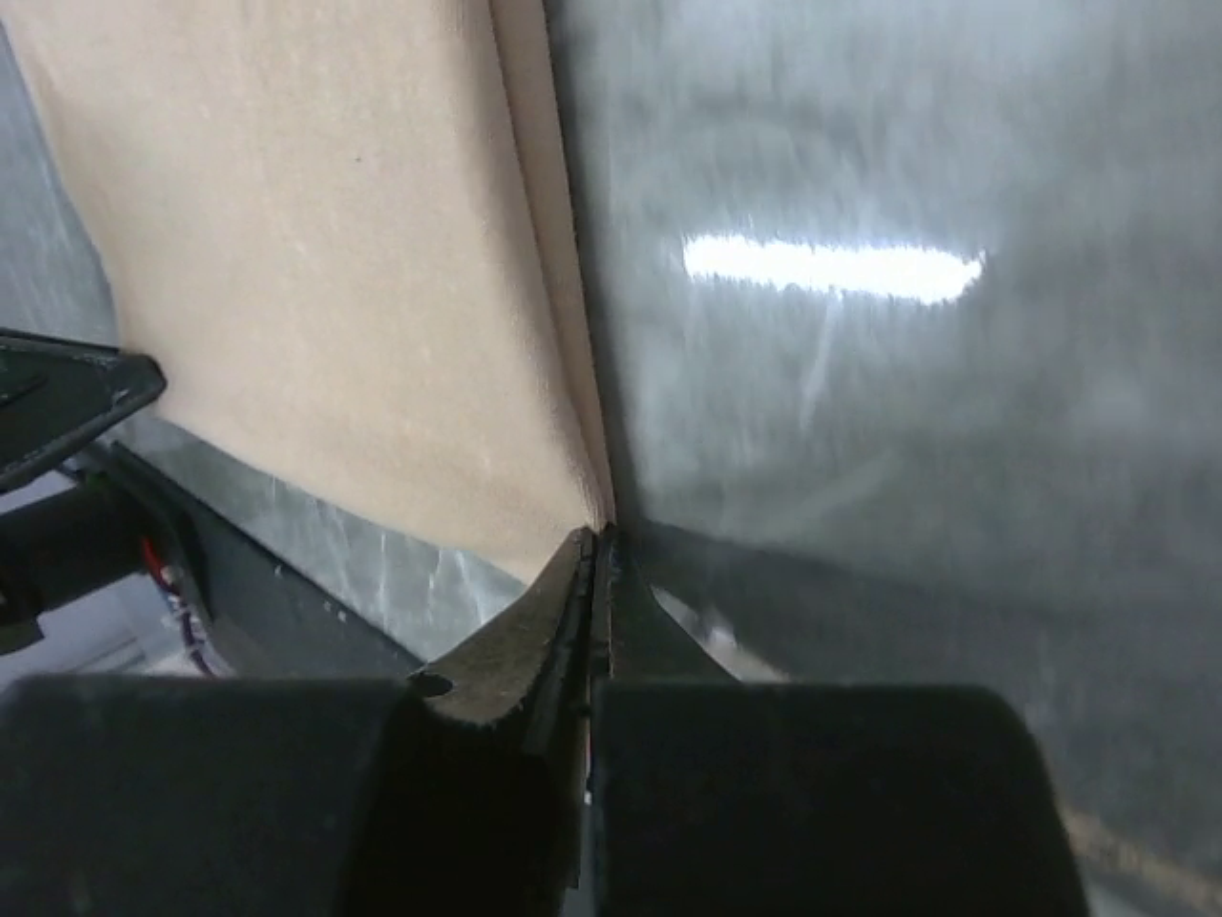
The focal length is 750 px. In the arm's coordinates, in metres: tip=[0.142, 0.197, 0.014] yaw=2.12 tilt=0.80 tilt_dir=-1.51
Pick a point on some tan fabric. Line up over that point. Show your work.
Tan fabric: at (298, 176)
Spot straight below the gripper: (625, 530)
Offset right in the image ≈ -0.090 m
Offset up in the image ≈ 0.061 m
Image right, in the arm's axes = (cos(yaw), sin(yaw)) = (cos(2.12), sin(2.12)) = (-0.522, 0.853)
Image up, in the arm's axes = (-sin(yaw), cos(yaw)) = (-0.853, -0.522)
Move = offset right × image right + offset up × image up = -0.090 × (-0.522, 0.853) + 0.061 × (-0.853, -0.522) = (-0.005, -0.109) m
Goal = tip + move = (0.142, 0.197) + (-0.005, -0.109) = (0.137, 0.088) m
Distance to move = √((-0.005)² + (-0.109)²) = 0.109 m
Lined up already (within 0.02 m)? 0.109 ≥ 0.02, so no
